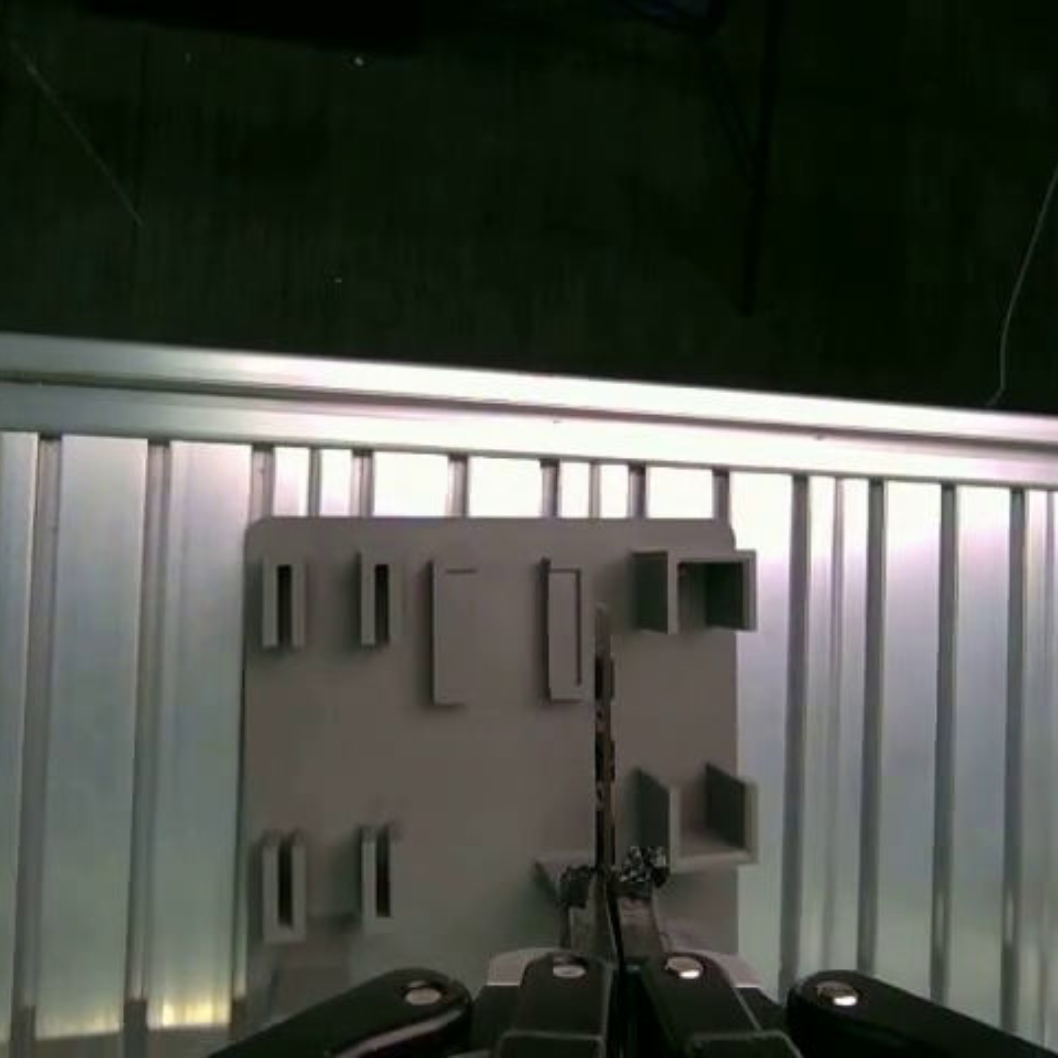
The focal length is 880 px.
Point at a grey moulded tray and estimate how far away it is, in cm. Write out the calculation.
Location: (417, 649)
Edges: (243, 759), (735, 759)
Span in pixels = 735 - 243 = 492 px
True span: about 20.5 cm
Distance from the camera = focal length * true span / span in pixels = 880 * 20.5 / 492 = 36.7 cm
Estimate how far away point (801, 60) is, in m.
1.266
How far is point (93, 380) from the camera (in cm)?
33.4
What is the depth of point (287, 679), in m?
0.344
